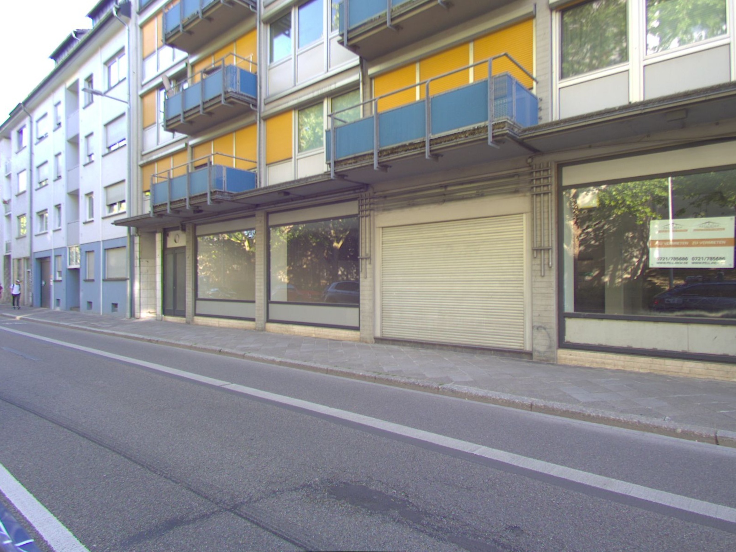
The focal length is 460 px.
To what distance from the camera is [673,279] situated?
18.7 metres

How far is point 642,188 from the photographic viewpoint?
8.01 metres

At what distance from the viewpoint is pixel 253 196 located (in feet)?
38.6

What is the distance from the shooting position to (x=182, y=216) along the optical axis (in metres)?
15.0

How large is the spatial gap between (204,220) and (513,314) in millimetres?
10538

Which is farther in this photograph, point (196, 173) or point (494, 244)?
point (196, 173)

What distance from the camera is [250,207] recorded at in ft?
43.9

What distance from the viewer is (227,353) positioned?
33.0 feet

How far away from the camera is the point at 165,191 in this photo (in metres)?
13.8

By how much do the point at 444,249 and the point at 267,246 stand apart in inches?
226

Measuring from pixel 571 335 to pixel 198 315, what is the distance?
39.1 ft

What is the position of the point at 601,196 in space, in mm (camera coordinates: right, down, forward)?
(3968, -1315, 7960)

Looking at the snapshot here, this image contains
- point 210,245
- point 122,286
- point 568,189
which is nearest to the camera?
point 568,189

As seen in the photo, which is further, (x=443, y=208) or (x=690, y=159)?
(x=443, y=208)

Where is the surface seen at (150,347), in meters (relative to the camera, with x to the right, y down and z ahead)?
(-5.61, 1.78, 11.65)

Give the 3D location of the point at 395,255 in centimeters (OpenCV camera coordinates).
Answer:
(60, -45, 1019)

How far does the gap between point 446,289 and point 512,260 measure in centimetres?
146

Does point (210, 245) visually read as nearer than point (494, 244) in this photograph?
No

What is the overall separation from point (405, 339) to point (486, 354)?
1891mm

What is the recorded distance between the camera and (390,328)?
33.6ft

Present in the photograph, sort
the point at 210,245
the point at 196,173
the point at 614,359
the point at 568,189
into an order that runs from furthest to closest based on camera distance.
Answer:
the point at 210,245, the point at 196,173, the point at 568,189, the point at 614,359

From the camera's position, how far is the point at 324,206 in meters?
11.6

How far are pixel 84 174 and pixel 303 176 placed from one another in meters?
16.0
